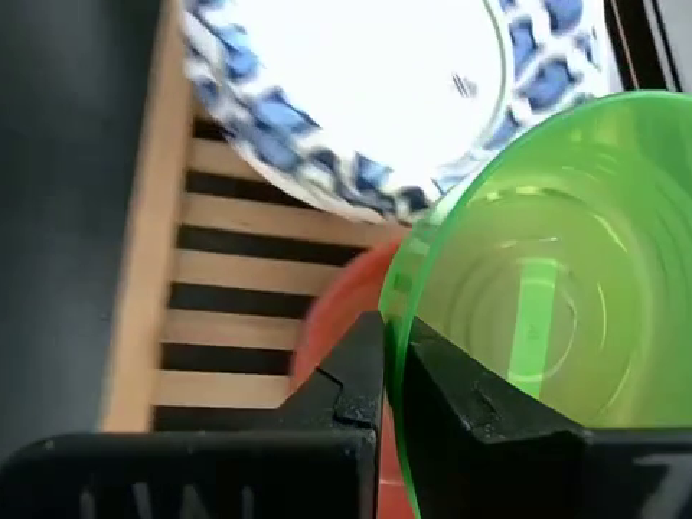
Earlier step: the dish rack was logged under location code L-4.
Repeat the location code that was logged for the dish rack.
The dish rack was logged under location code L-4.
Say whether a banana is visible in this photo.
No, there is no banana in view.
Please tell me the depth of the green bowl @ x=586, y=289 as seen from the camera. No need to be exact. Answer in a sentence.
In this image, the depth of the green bowl @ x=586, y=289 is roughly 14 cm.
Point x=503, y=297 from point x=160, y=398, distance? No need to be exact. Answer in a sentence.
Point x=160, y=398 lies at a distance from point x=503, y=297 of about 14 cm.
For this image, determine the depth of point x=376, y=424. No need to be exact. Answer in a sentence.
From the lens, point x=376, y=424 is about 6 cm away.
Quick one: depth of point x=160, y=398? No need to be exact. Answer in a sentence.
Looking through the camera, point x=160, y=398 is about 19 cm away.
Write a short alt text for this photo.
A robot gripper holds a translucent green container near a blue-and-white patterned plate on a slatted wooden rack.
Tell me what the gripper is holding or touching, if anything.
The gripper is holding the rim of a translucent green bowl-like container.
